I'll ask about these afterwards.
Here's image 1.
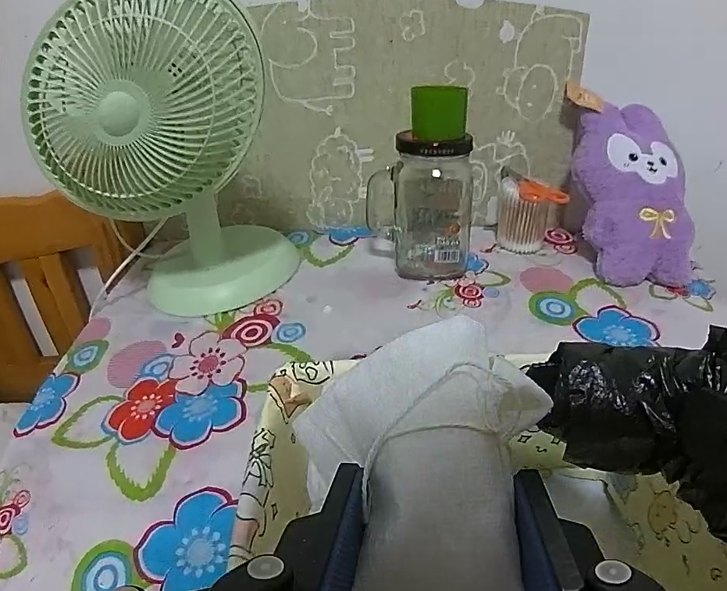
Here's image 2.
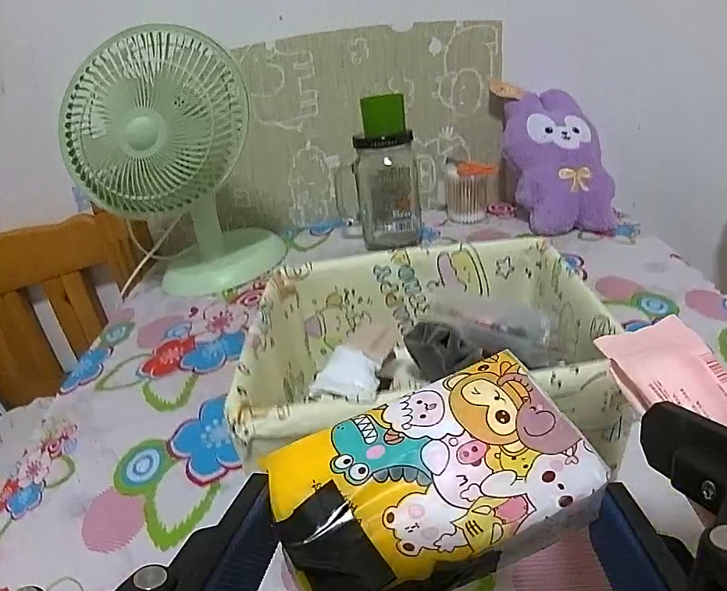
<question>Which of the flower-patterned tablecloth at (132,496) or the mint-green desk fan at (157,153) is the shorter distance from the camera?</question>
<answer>The flower-patterned tablecloth.</answer>
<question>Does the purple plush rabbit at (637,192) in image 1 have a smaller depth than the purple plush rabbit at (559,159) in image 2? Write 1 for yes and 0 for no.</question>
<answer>1</answer>
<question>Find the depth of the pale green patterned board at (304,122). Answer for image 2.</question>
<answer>Approximately 26.0 inches.</answer>
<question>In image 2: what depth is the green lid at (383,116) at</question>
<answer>Approximately 21.1 inches.</answer>
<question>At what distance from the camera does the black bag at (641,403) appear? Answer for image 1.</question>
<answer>Approximately 4.2 inches.</answer>
